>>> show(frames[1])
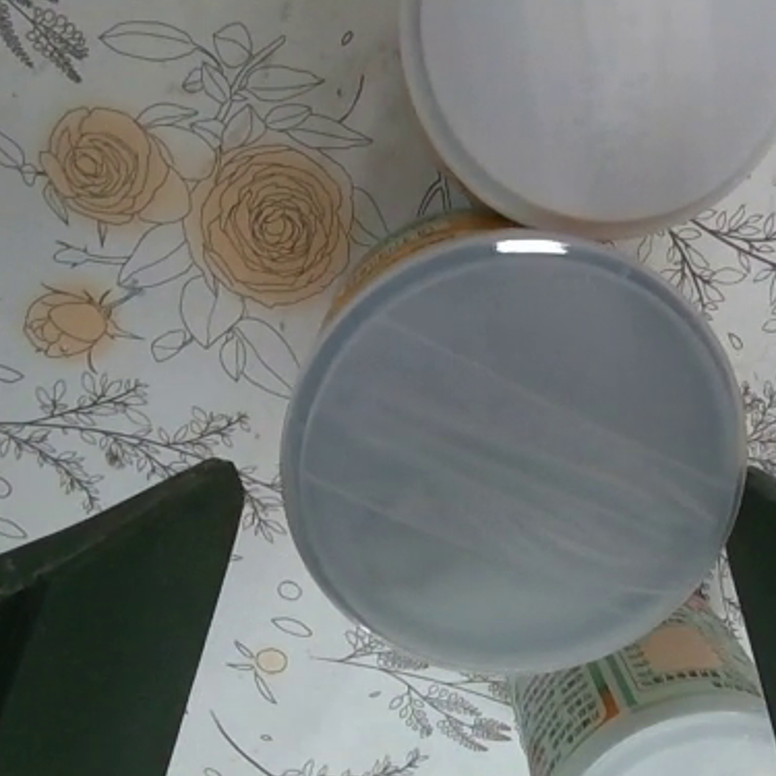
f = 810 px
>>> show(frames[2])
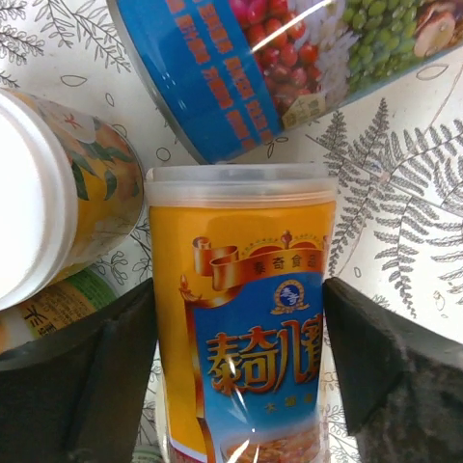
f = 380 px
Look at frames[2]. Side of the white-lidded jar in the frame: left.
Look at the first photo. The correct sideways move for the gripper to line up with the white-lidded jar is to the right.
